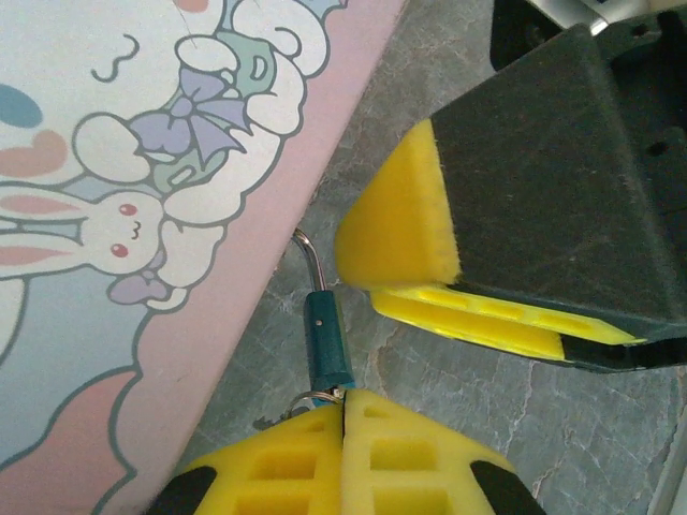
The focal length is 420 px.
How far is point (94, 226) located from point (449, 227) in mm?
58

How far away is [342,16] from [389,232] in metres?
0.051

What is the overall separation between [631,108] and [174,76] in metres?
0.089

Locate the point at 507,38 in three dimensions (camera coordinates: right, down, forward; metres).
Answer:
(0.057, -0.074, 0.141)

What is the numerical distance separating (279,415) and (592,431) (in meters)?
0.176

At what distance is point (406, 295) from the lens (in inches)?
3.67

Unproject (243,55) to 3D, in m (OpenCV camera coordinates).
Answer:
(-0.019, -0.040, 0.082)

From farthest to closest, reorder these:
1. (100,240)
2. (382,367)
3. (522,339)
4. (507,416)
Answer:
(507,416) → (382,367) → (522,339) → (100,240)

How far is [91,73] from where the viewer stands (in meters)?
0.068

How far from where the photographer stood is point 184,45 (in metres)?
0.077

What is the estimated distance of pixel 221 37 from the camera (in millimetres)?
81

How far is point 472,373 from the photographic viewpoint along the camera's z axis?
0.622 feet

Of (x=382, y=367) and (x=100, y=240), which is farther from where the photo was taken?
(x=382, y=367)

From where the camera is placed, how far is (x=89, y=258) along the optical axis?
0.061 m

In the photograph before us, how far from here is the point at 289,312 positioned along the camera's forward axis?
0.154 m

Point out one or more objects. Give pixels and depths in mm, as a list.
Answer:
- padlock [326, 340]: 105 mm

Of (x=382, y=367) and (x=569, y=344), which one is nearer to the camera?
(x=569, y=344)

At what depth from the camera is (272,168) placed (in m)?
0.078
